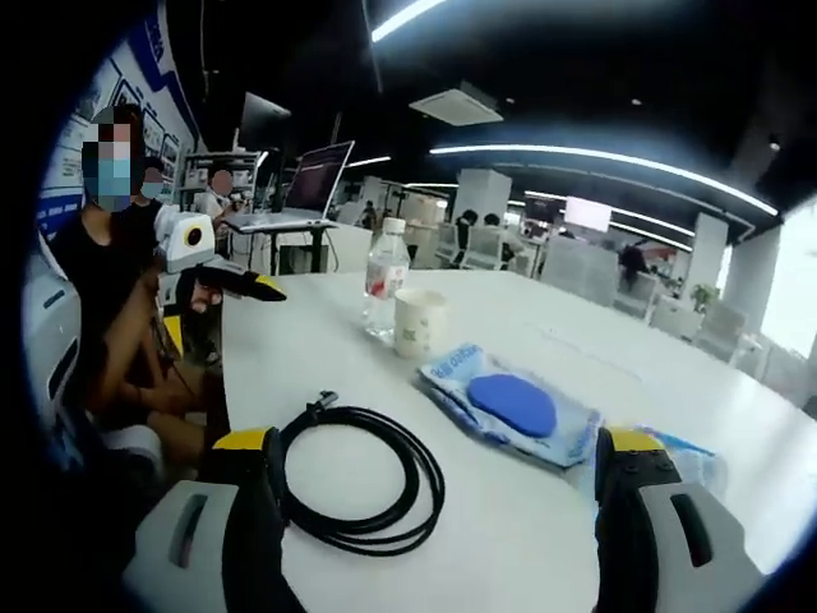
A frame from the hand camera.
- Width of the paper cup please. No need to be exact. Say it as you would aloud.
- Seven centimetres.
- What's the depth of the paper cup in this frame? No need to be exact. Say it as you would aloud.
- Thirty-three centimetres.
